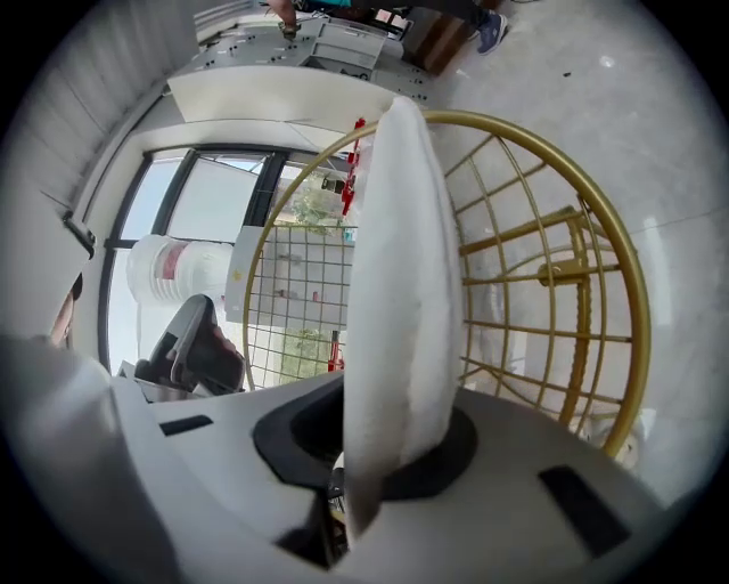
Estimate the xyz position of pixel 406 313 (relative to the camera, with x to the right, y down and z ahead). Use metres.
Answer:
(0.015, 0.010, 0.069)

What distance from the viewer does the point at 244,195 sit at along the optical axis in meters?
1.13

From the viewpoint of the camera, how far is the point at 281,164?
1.13 m

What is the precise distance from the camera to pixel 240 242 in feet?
1.43

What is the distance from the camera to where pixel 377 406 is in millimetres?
66

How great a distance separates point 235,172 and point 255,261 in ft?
5.04

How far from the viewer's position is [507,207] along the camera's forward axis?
199mm

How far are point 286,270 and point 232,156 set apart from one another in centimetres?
149.1

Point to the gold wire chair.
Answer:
[567, 274]

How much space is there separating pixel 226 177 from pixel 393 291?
1825 millimetres

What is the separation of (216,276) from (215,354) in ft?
1.47

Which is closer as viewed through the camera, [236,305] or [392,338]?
[392,338]

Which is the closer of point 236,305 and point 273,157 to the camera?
point 236,305

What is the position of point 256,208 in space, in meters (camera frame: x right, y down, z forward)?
(-0.780, -0.551, 1.015)

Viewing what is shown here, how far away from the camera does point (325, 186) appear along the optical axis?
102.0 centimetres

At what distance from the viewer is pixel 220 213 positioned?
1.02 meters

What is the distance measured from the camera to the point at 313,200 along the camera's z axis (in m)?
1.44

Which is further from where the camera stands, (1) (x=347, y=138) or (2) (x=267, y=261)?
(2) (x=267, y=261)
